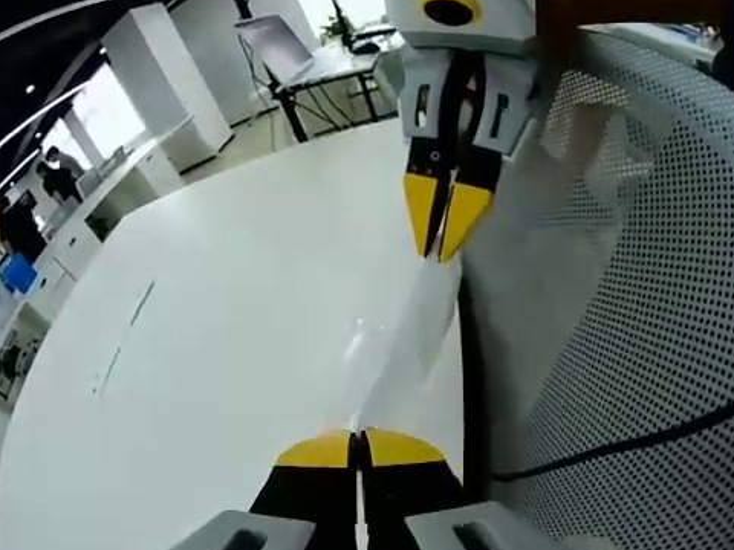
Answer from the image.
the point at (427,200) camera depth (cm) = 17.4
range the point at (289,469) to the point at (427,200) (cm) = 14.6
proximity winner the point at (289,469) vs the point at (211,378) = point at (289,469)
